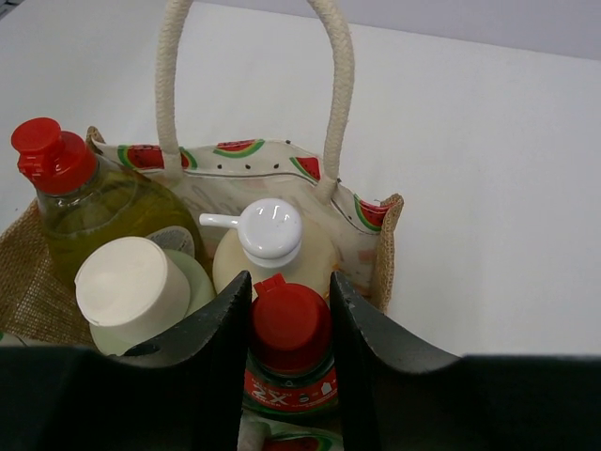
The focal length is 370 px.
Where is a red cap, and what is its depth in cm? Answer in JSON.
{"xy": [57, 160], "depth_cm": 16.1}
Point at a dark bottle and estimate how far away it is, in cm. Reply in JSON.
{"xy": [291, 385], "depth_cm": 13.0}
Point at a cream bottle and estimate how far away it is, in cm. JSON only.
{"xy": [269, 241], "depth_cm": 16.8}
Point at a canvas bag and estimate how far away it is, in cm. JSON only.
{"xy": [222, 178], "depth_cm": 23.0}
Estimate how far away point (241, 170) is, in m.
0.230
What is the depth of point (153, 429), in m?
0.054
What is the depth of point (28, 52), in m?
0.533
